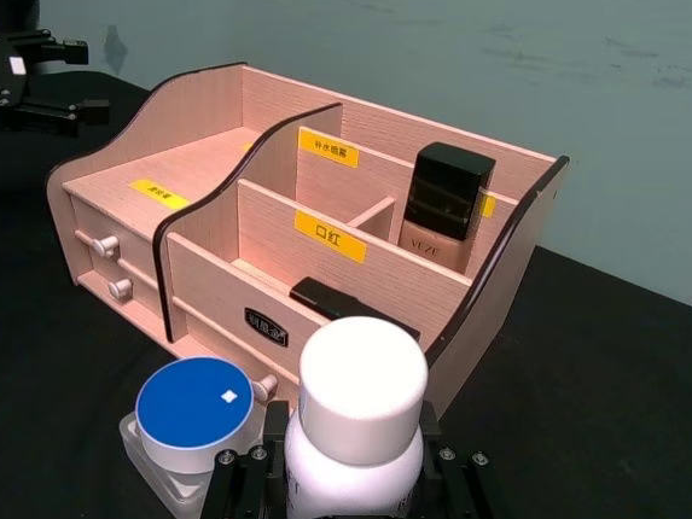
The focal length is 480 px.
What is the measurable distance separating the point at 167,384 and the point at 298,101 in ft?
0.82

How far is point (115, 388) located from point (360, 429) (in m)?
0.22

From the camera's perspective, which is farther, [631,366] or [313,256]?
[631,366]

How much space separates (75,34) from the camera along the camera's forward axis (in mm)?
818

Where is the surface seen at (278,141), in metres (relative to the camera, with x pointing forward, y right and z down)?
(0.314, -0.045, -0.078)

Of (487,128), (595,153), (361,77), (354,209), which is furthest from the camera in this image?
(361,77)

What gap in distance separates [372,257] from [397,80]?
313 millimetres

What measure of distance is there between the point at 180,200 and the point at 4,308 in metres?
0.15

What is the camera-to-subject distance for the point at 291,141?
32.6 cm

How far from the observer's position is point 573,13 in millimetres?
393

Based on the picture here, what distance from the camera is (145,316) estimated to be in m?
0.33

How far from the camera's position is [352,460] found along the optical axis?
12.0 centimetres

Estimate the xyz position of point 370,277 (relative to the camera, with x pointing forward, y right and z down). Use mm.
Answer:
(263, 13, 10)

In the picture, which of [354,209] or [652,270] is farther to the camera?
[652,270]

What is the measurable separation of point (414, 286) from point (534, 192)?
0.08m

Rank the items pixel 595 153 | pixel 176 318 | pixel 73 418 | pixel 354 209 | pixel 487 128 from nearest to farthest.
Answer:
pixel 73 418 < pixel 176 318 < pixel 354 209 < pixel 595 153 < pixel 487 128

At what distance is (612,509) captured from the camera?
25.4cm

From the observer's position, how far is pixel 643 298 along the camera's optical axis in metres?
0.41

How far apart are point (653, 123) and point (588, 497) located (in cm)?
29.8

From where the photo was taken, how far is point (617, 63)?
1.275 feet

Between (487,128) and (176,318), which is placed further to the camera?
(487,128)

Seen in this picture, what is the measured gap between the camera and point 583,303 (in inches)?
15.75

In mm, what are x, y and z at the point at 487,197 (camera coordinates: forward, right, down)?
(268, 78, -35)
